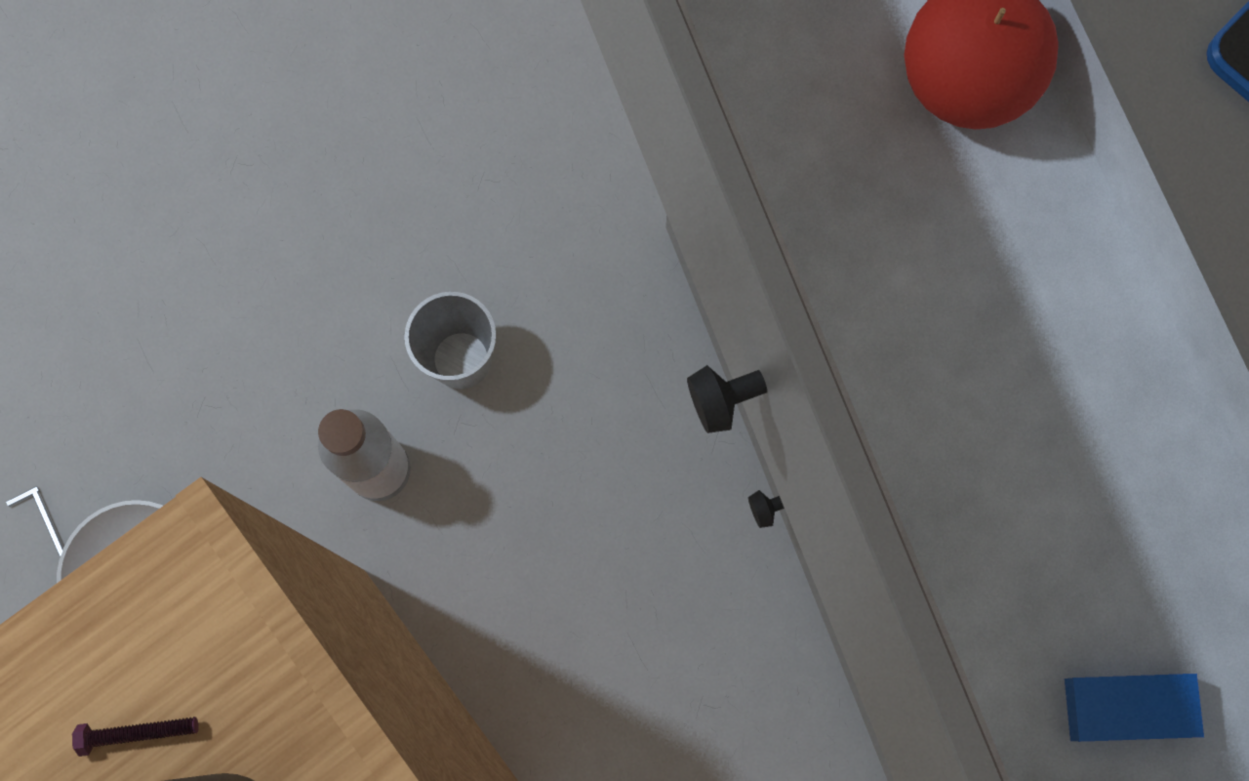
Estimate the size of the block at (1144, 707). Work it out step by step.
True size ≈ 5.5 cm
Edges: (1067, 710), (1199, 705)
Apparent size = √((1199 - 1067)² + (710 - 705)²) = 132 px
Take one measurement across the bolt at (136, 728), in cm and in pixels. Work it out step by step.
True size ≈ 5.5 cm
Edges: (72, 741), (196, 717)
Apparent size = √((196 - 72)² + (741 - 717)²) = 126 px
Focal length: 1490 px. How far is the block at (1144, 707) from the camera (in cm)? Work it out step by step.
Distance from the camera = focal length · true size / apparent size = 1490 · 5.5 / 132 = 62.1 cm
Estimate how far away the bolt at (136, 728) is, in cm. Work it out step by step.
Distance from the camera = focal length · true size / apparent size = 1490 · 5.5 / 126 = 65.0 cm
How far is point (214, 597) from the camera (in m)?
0.695
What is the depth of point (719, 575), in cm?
114.1
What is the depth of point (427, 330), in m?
1.143
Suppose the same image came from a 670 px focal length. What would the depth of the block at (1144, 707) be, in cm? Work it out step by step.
Distance from the camera = focal length · true size / apparent size = 670 · 5.5 / 132 = 27.9 cm
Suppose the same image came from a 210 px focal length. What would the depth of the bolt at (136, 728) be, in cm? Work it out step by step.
Distance from the camera = focal length · true size / apparent size = 210 · 5.5 / 126 = 9.2 cm
